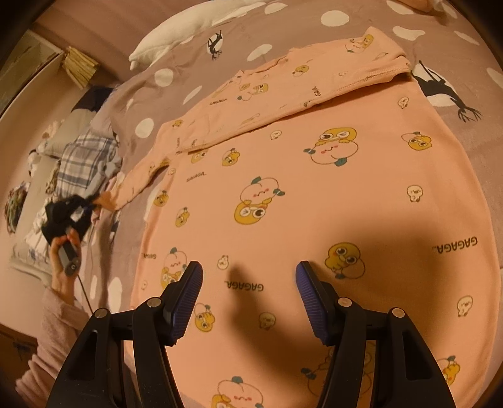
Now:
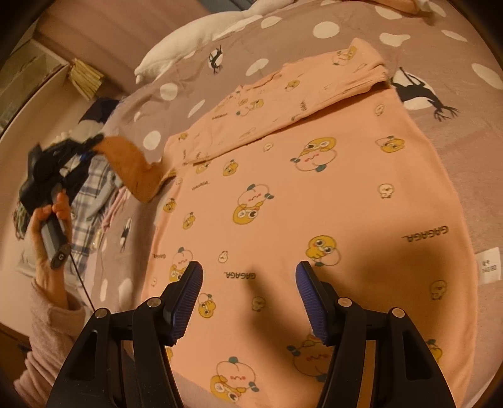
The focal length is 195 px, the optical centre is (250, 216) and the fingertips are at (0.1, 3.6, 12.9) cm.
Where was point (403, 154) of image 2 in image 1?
[432, 153]
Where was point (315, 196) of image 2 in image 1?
[334, 194]
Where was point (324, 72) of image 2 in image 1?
[337, 58]
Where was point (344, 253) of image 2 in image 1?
[368, 263]
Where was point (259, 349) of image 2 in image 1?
[268, 370]
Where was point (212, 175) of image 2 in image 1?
[209, 166]
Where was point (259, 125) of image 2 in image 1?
[264, 111]
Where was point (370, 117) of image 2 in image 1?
[393, 109]
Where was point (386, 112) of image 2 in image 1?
[411, 105]
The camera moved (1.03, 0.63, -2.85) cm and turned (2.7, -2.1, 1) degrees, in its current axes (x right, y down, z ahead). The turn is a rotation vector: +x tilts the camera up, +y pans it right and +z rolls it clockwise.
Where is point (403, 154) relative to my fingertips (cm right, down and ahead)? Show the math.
In image 1: (432, 153)
Lens distortion: too large to triangulate
Depth by eye ≈ 11.3 cm
Right of the camera ≈ 12.1 cm
Down from the camera ≈ -4.9 cm
Offset = (right, down, depth) − fingertips = (12.1, -4.9, 11.3) − (0.1, 3.6, 12.9) = (12.0, -8.5, -1.6) cm
Would the fingertips close on that exact spot? no
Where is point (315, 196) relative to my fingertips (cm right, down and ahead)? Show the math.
In image 1: (334, 194)
Lens distortion: too large to triangulate
Depth by eye ≈ 15.2 cm
Right of the camera = (x − centre x) × depth / focal length = (315 − 250) × 15.2 / 195 = 5.1 cm
Down from the camera = (y − centre y) × depth / focal length = (196 − 216) × 15.2 / 195 = -1.6 cm
Offset = (right, down, depth) − fingertips = (5.1, -1.6, 15.2) − (0.1, 3.6, 12.9) = (5.0, -5.2, 2.3) cm
Would the fingertips close on that exact spot? no
